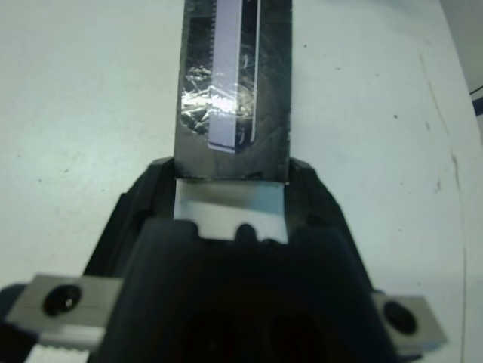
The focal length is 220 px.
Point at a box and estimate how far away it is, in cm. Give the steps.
Pixel: (235, 67)
Endpoints: (178, 87), (290, 90)
Apparent size = sqrt((290 - 178)^2 + (90 - 87)^2) = 112 px
Real size: about 5.5 cm
Depth = focal length * real size / apparent size = 220 * 5.5 / 112 = 10.8 cm
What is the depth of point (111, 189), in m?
0.14
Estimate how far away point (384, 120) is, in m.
0.18
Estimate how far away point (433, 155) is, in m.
0.18
